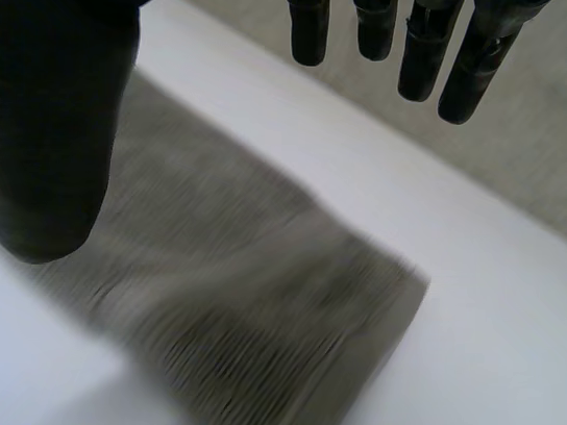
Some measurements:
[request] Any idea how far the point at (292,275) is from the point at (388,231)?
A. 37.0cm B. 14.4cm C. 23.0cm
[reply] B
[request] The point at (222,170) or the point at (149,397), which one's closer?
A. the point at (149,397) B. the point at (222,170)
[reply] A
[request] What's the distance to the point at (273,298) from the camera position?
A. 16.9cm B. 34.4cm
[reply] B
[request] Which is the closer of the two, the point at (292,275) or the point at (446,165)?
A. the point at (292,275) B. the point at (446,165)
[reply] A
[request] In three-dimensional space, how far apart are the point at (273,298) and the point at (222,170)?
A. 29.2cm B. 16.7cm
[reply] B
[request] Give me the depth of the point at (388,231).
A. 96.3cm B. 203.2cm C. 45.7cm D. 21.7cm
[reply] C
